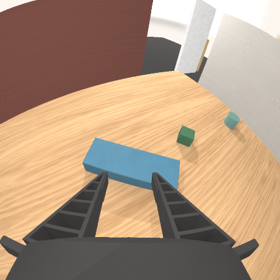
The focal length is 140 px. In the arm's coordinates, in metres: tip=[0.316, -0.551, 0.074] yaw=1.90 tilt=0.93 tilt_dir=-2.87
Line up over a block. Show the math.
Block: pixel (130, 164)
Where the gripper would land, going straight down: (124, 201)
Offset right in the image: about 0.006 m
Offset up in the image: about 0.046 m
Image right, in the arm's axes = (cos(yaw), sin(yaw)) = (cos(1.90), sin(1.90)) = (-0.323, 0.946)
Image up, in the arm's axes = (-sin(yaw), cos(yaw)) = (-0.946, -0.323)
Move = offset right * image right + offset up * image up = 0.006 * (-0.323, 0.946) + 0.046 * (-0.946, -0.323) = (-0.045, -0.009) m
Goal = tip + move = (0.316, -0.551) + (-0.045, -0.009) = (0.271, -0.560) m
Length of the move = sqrt((-0.045)^2 + (-0.009)^2) = 0.046 m
Lined up already (within 0.02 m)? 0.046 >= 0.02, so no
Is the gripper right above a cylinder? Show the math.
Cylinder: pixel (231, 120)
Where the gripper would land, going straight down: (124, 201)
Offset right in the image: about 0.273 m
Offset up in the image: about 0.185 m
Image right, in the arm's axes = (cos(yaw), sin(yaw)) = (cos(1.90), sin(1.90)) = (-0.323, 0.946)
Image up, in the arm's axes = (-sin(yaw), cos(yaw)) = (-0.946, -0.323)
Move = offset right * image right + offset up * image up = 0.273 * (-0.323, 0.946) + 0.185 * (-0.946, -0.323) = (-0.263, 0.199) m
Goal = tip + move = (0.316, -0.551) + (-0.263, 0.199) = (0.053, -0.352) m
Length of the move = sqrt((-0.263)^2 + 0.199^2) = 0.330 m
Lined up (within 0.02 m)? 0.330 >= 0.02, so no
